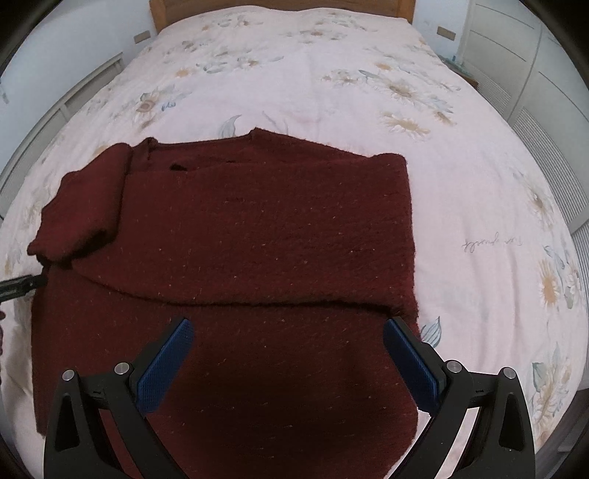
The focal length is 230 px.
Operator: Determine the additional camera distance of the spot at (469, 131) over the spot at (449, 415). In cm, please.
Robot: 26.0 cm
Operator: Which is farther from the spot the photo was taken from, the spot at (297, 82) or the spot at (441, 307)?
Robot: the spot at (297, 82)
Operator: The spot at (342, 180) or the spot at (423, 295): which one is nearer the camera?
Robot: the spot at (423, 295)
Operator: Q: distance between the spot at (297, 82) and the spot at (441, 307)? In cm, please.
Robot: 43.6 cm
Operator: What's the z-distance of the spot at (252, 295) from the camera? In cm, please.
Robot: 17.4 cm
